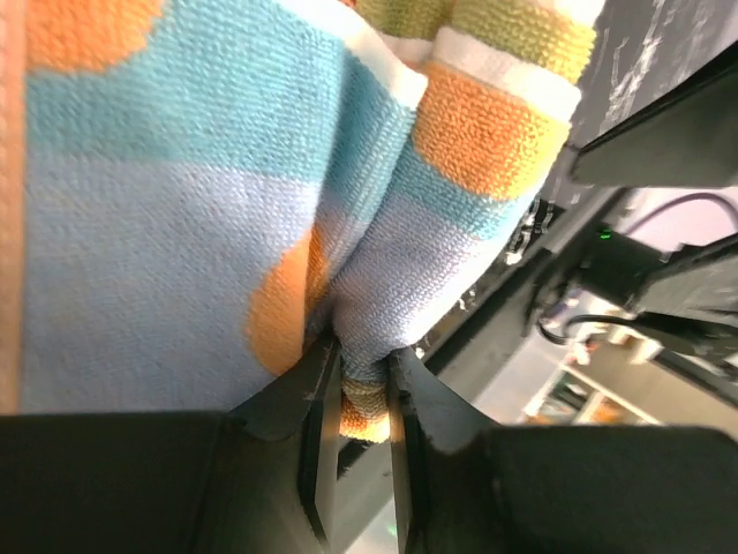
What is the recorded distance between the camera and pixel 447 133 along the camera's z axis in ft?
0.317

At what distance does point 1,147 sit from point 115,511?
0.067m

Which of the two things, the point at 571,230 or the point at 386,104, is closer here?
the point at 386,104

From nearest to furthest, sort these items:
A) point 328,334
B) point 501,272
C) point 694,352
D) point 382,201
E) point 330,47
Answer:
point 330,47 < point 382,201 < point 328,334 < point 501,272 < point 694,352

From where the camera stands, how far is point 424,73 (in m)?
0.096

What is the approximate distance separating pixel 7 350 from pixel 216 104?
5.9cm

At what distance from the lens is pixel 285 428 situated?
0.218 feet

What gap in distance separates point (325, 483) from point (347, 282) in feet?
0.163

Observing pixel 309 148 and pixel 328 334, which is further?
pixel 328 334

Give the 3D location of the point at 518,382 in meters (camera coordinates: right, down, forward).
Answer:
(0.190, 0.131, 0.578)

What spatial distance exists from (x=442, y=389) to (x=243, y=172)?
0.195ft

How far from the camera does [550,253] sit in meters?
0.362

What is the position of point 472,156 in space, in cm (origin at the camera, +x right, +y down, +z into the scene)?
(2.2, -2.7, 9.7)

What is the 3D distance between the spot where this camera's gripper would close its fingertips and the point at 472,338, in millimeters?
190

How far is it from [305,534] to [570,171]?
0.529 ft

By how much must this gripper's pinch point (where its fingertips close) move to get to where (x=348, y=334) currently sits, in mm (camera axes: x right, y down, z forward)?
(-4, -5, -25)

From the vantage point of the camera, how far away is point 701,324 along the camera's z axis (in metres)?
0.355

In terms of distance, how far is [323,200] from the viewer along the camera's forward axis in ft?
0.363

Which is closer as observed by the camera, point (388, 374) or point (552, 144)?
point (552, 144)

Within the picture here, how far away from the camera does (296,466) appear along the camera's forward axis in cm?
6.0

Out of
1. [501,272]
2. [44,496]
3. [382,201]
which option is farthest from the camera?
[501,272]

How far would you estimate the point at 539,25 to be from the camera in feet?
0.276

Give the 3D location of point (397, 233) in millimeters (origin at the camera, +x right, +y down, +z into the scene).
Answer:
(7, -12, 111)

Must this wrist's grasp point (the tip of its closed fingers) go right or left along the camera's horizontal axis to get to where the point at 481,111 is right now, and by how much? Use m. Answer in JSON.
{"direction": "right", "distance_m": 0.025}

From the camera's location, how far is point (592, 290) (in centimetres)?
41.9

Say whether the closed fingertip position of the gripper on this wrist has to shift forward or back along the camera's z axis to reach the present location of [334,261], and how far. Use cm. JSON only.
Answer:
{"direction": "back", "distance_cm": 3.1}

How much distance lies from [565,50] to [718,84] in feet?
0.332
